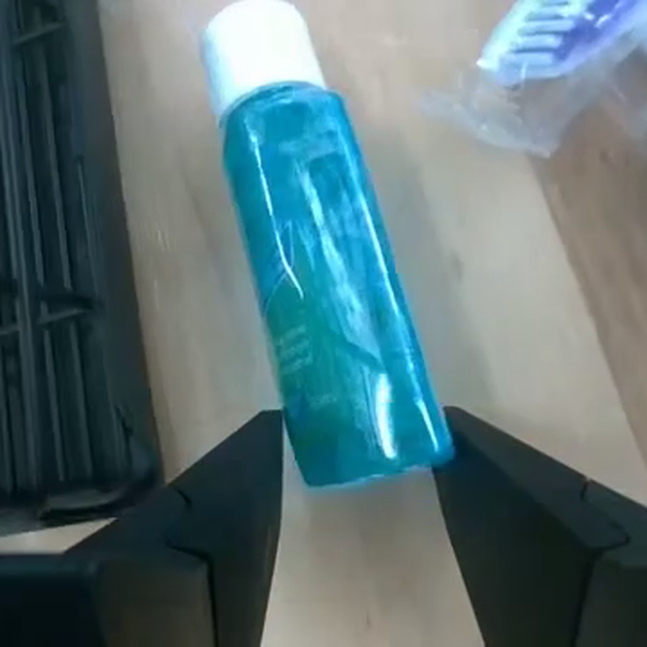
Approach-axis distance from fingertips to the white cap, please. Measure in meters. Number only.
0.014
how much do i slide the jaws over and up or down so they're lined up on the white cap
Measure in meters. Number only. Positive means right and up.
[-0.019, 0.067]
